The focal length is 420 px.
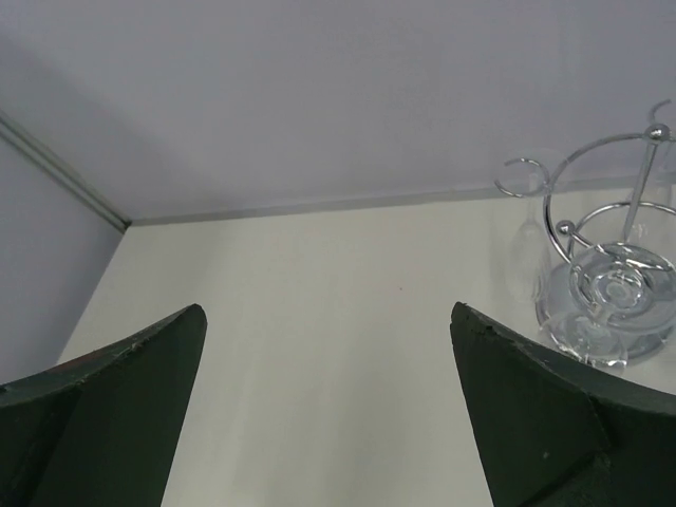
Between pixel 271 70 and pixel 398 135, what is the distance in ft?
0.687

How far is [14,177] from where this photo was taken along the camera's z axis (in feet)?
2.584

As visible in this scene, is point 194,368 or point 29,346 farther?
point 29,346

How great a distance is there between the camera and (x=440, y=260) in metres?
0.632

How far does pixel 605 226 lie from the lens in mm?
573

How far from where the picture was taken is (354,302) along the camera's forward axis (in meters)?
0.642

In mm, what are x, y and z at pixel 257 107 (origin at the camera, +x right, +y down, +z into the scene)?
(-125, -232, 638)

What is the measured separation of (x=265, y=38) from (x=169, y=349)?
0.530 meters

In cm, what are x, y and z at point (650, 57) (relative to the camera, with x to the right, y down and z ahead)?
(36.3, -23.2, 47.6)

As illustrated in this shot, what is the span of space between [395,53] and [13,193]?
75.6 cm

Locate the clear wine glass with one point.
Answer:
[526,248]

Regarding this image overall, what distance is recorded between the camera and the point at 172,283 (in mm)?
804

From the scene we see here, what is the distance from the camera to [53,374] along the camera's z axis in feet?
0.274

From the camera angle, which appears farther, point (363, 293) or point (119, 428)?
point (363, 293)

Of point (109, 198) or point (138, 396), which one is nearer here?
point (138, 396)

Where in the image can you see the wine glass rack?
(639, 201)

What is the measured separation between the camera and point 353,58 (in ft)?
1.781

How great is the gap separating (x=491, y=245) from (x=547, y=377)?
56.5 cm

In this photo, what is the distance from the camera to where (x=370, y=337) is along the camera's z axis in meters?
0.602
